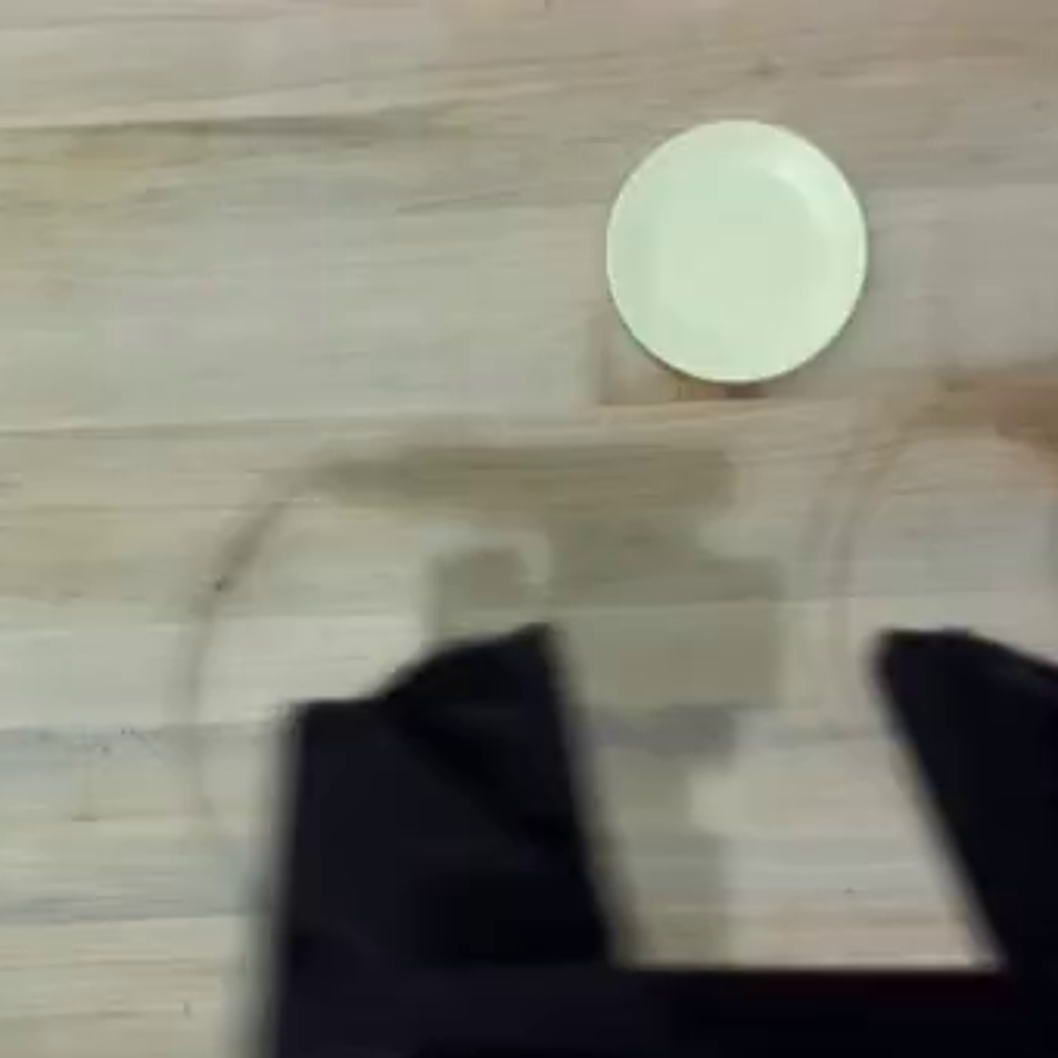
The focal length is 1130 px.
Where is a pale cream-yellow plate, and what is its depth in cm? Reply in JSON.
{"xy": [735, 222], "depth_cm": 50.6}
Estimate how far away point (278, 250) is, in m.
0.52
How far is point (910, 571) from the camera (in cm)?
51.2
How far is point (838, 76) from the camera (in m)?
0.51
